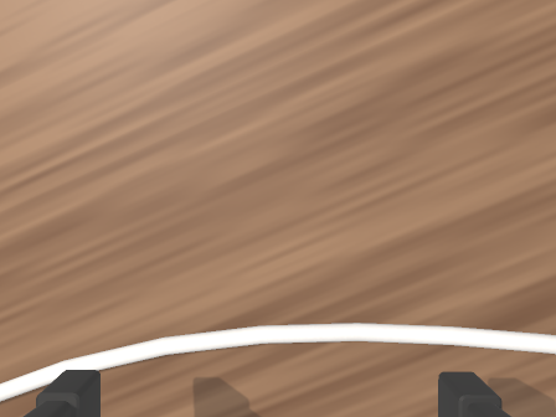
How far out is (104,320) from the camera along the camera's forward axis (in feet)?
0.607

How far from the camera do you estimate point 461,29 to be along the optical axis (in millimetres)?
165

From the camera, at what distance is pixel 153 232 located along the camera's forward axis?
0.180 m

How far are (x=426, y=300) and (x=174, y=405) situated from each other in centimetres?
7.8

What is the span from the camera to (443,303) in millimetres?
175

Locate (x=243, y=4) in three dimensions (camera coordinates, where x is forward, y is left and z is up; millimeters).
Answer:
(169, 9, 55)

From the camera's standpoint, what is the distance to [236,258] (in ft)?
0.587

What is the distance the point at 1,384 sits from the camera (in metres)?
0.187

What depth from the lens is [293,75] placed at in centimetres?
17.1

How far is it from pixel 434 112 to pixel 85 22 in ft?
0.326

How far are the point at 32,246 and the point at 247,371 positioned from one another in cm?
7.1

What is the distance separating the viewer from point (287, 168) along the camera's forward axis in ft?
0.571

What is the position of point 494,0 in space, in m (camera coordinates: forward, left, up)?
(0.163, -0.057, 0.054)

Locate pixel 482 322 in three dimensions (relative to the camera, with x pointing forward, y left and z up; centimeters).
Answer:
(17.4, -5.5, -3.1)

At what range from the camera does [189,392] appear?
0.185 m

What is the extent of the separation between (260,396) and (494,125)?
0.099 metres
